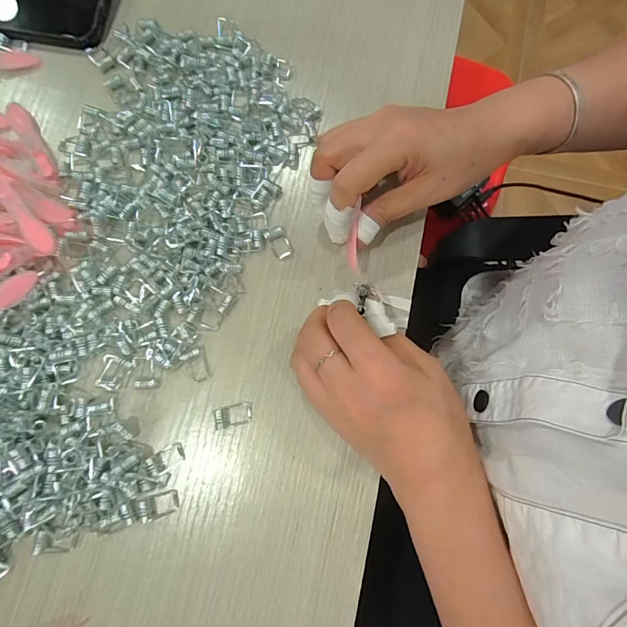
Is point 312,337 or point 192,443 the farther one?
point 192,443

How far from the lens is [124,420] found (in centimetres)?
27.8

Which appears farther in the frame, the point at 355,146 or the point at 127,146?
the point at 127,146

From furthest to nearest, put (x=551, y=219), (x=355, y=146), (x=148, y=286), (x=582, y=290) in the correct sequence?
(x=551, y=219) > (x=148, y=286) > (x=355, y=146) > (x=582, y=290)

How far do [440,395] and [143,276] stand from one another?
0.698 ft

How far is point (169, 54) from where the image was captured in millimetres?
316

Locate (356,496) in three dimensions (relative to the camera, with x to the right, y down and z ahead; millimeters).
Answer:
(29, 117, 259)

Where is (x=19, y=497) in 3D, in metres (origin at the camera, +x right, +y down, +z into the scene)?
(-0.181, 0.113, 0.265)

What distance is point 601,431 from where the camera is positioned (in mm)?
174

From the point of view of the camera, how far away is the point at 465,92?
662mm

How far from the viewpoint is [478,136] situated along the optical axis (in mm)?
226

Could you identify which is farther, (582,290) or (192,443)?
(192,443)

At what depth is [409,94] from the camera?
310 mm

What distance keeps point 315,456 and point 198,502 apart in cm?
8.0

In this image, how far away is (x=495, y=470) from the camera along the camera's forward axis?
217mm

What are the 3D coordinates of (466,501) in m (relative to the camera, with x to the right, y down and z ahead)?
(0.085, 0.102, 0.215)

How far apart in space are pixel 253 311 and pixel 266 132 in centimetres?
13.8

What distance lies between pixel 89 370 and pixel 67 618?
0.150 meters

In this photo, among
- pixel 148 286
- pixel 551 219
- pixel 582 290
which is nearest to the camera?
pixel 582 290

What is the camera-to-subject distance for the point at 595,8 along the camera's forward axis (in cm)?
124.1

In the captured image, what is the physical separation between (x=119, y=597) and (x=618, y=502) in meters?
0.282

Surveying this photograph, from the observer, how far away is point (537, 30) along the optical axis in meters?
1.189

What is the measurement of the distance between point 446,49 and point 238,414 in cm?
32.4
